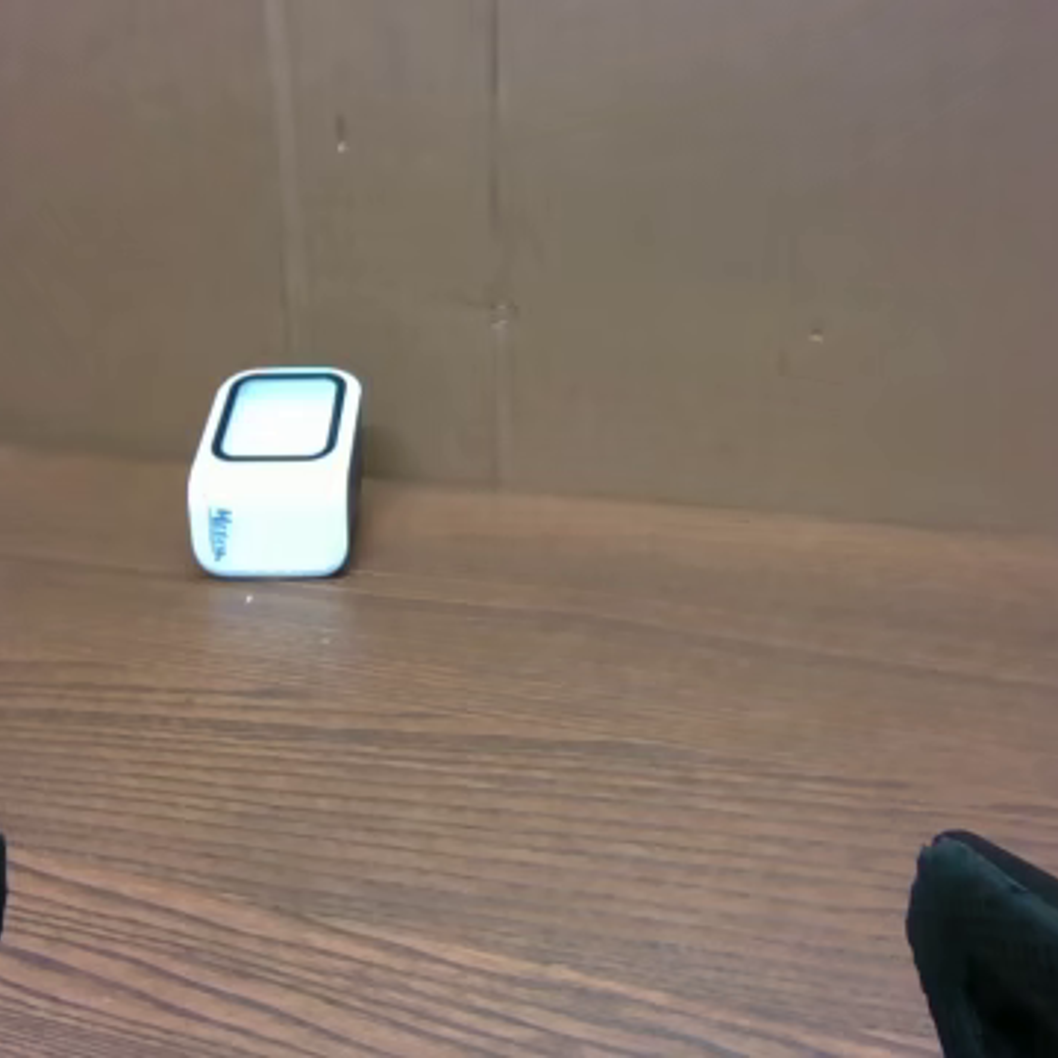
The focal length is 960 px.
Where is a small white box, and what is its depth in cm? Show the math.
Position in the image: (274, 480)
Opposite edges: (192, 473), (360, 473)
Span in pixels = 360 − 192 = 168 px
Real span ≈ 9.4 cm
Distance from the camera = focal length × real span ÷ span in pixels = 960 × 9.4 ÷ 168 = 53.7 cm
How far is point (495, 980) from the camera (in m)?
0.301
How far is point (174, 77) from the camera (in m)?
0.612
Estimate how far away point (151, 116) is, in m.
0.627
